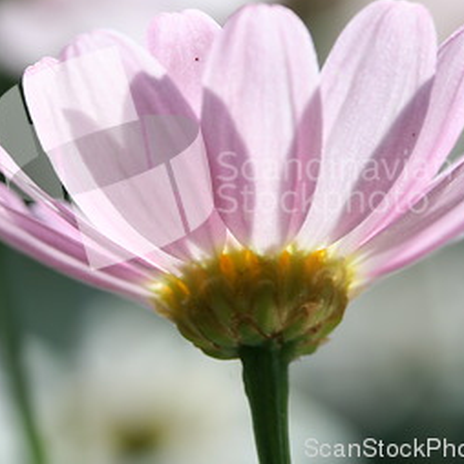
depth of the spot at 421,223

Around 15.2 cm

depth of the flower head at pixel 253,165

Around 15.2 cm

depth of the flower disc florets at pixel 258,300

Around 16.1 cm

